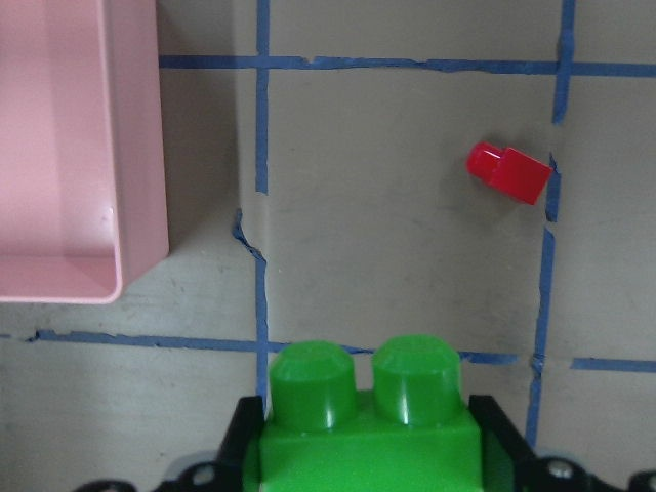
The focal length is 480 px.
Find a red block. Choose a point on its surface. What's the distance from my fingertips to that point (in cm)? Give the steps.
Where the fingertips would meet: at (365, 418), depth ≈ 16.0 cm
Red block: at (520, 176), depth ≈ 34.9 cm
Forward = object depth − fingertip depth = 34.9 − 16.0 = 18.9 cm
Right of the fingertips ≈ 12.8 cm
Down from the fingertips ≈ -11.0 cm
Straight-line distance = √(forward² + right² + down²) = √(18.9² + 12.8² + (-11.0)²) = 25.3 cm
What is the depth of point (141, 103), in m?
0.342
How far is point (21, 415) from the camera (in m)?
0.438
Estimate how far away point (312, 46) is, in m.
0.372
